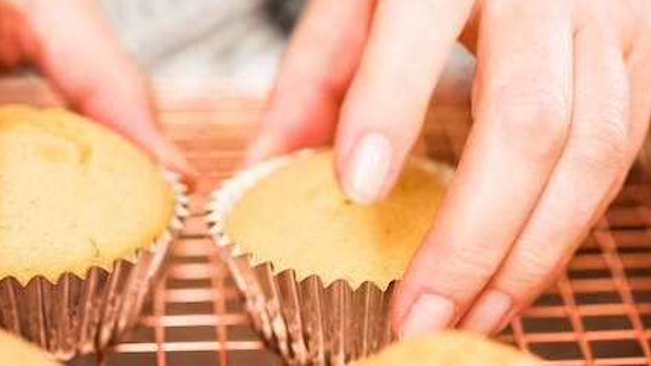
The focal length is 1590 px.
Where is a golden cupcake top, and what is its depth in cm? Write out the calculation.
Position in the image: (335, 223)
Edges: (223, 226), (435, 214)
Size in pixels = sqrt((435 - 223)**2 + (226 - 214)**2) = 212 px
Real size ~ 6.0 cm
Distance from the camera = focal length * real size / size in pixels = 1590 * 6.0 / 212 = 45.0 cm
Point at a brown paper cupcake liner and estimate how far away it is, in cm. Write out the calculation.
Position in the image: (84, 298)
Edges: (8, 330), (188, 212)
Size in pixels = sqrt((188 - 8)**2 + (330 - 212)**2) = 215 px
Real size ~ 6.0 cm
Distance from the camera = focal length * real size / size in pixels = 1590 * 6.0 / 215 = 44.4 cm
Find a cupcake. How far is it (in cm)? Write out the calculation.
Position in the image: (68, 227)
Edges: (41, 109), (93, 351)
Size in pixels = sqrt((93 - 41)**2 + (351 - 109)**2) = 248 px
Real size ~ 7.0 cm
Distance from the camera = focal length * real size / size in pixels = 1590 * 7.0 / 248 = 44.9 cm
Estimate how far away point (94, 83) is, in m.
0.502
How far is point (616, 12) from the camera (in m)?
0.440
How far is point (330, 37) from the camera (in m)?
0.495
